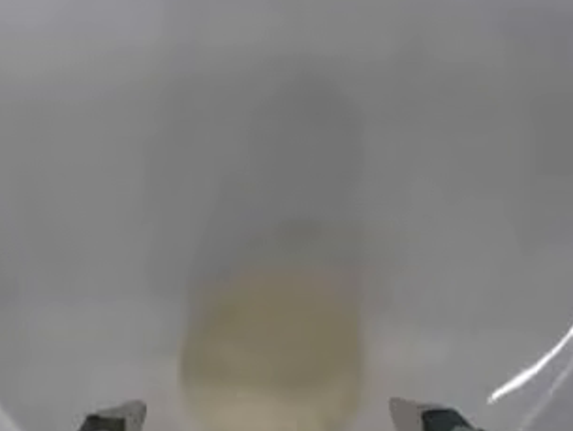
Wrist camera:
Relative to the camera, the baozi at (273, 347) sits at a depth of 27.3 cm.
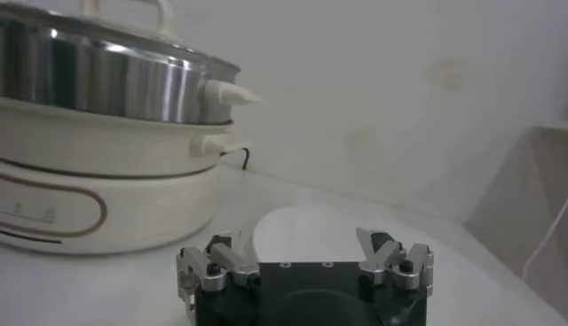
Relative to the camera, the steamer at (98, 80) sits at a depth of 24.4 cm.
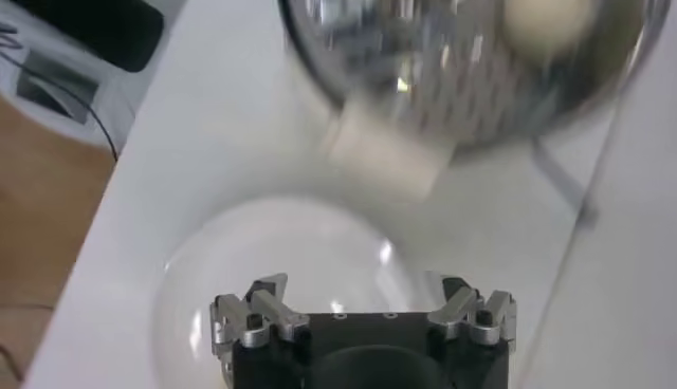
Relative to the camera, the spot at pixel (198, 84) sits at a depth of 40.7 cm.
